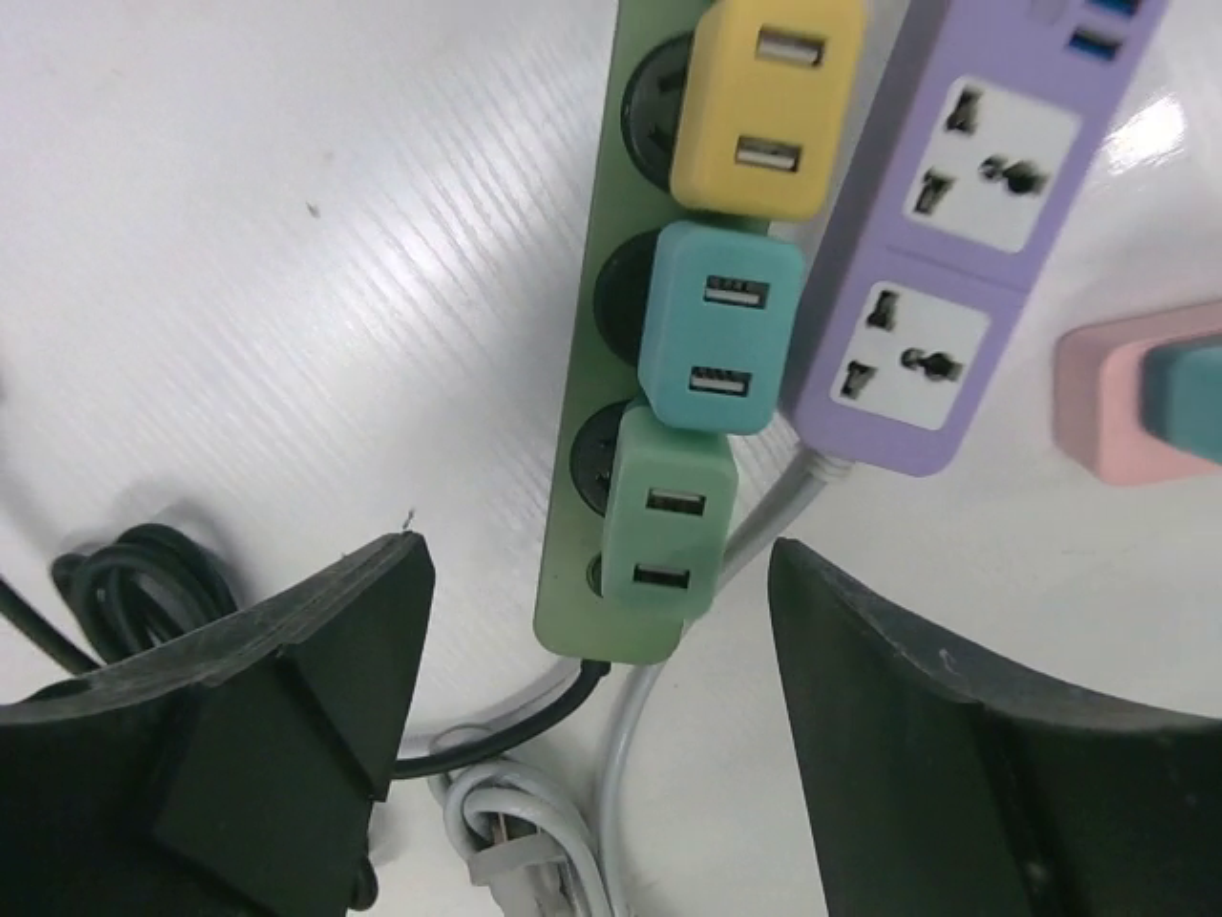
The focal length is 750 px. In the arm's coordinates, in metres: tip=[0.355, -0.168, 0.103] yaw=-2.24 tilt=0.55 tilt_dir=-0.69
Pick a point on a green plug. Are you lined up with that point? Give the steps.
Green plug: pixel (667, 522)
Spot straight below the gripper: (599, 508)
Error right in the image ≈ 0.015 m
Error up in the image ≈ -0.001 m
Image right, in the arm's axes = (cos(yaw), sin(yaw)) = (cos(-2.24), sin(-2.24)) = (-0.620, -0.784)
Image up, in the arm's axes = (-sin(yaw), cos(yaw)) = (0.784, -0.620)
Move = error right · image right + error up · image up = 0.015 · (-0.620, -0.784) + (-0.001) · (0.784, -0.620) = (-0.010, -0.011) m
Goal = tip + move = (0.355, -0.168) + (-0.010, -0.011) = (0.345, -0.179) m
Length of the move = √((-0.010)² + (-0.011)²) = 0.015 m
Lined up (within 0.02 m)? 0.015 < 0.02, so yes
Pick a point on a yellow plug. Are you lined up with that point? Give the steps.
Yellow plug: pixel (762, 106)
Spot straight below the gripper: (599, 508)
Error right in the image ≈ 0.030 m
Error up in the image ≈ 0.082 m
Image right, in the arm's axes = (cos(yaw), sin(yaw)) = (cos(-2.24), sin(-2.24)) = (-0.620, -0.784)
Image up, in the arm's axes = (-sin(yaw), cos(yaw)) = (0.784, -0.620)
Move = error right · image right + error up · image up = 0.030 · (-0.620, -0.784) + 0.082 · (0.784, -0.620) = (0.046, -0.074) m
Goal = tip + move = (0.355, -0.168) + (0.046, -0.074) = (0.401, -0.242) m
Length of the move = √(0.046² + (-0.074)²) = 0.087 m
Lined up (within 0.02 m)? 0.087 ≥ 0.02, so no
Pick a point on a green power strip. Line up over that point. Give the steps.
Green power strip: pixel (569, 598)
Spot straight below the gripper: (599, 508)
Error right in the image ≈ -0.011 m
Error up in the image ≈ -0.048 m
Image right, in the arm's axes = (cos(yaw), sin(yaw)) = (cos(-2.24), sin(-2.24)) = (-0.620, -0.784)
Image up, in the arm's axes = (-sin(yaw), cos(yaw)) = (0.784, -0.620)
Move = error right · image right + error up · image up = -0.011 · (-0.620, -0.784) + (-0.048) · (0.784, -0.620) = (-0.031, 0.038) m
Goal = tip + move = (0.355, -0.168) + (-0.031, 0.038) = (0.324, -0.130) m
Length of the move = √((-0.031)² + 0.038²) = 0.049 m
Lined up already (within 0.02 m)? 0.049 ≥ 0.02, so no
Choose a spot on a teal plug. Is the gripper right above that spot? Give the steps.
Teal plug: pixel (716, 344)
Spot straight below the gripper: (599, 508)
Error right in the image ≈ 0.024 m
Error up in the image ≈ 0.038 m
Image right, in the arm's axes = (cos(yaw), sin(yaw)) = (cos(-2.24), sin(-2.24)) = (-0.620, -0.784)
Image up, in the arm's axes = (-sin(yaw), cos(yaw)) = (0.784, -0.620)
Move = error right · image right + error up · image up = 0.024 · (-0.620, -0.784) + 0.038 · (0.784, -0.620) = (0.015, -0.042) m
Goal = tip + move = (0.355, -0.168) + (0.015, -0.042) = (0.370, -0.210) m
Length of the move = √(0.015² + (-0.042)²) = 0.045 m
Lined up (within 0.02 m)? 0.045 ≥ 0.02, so no
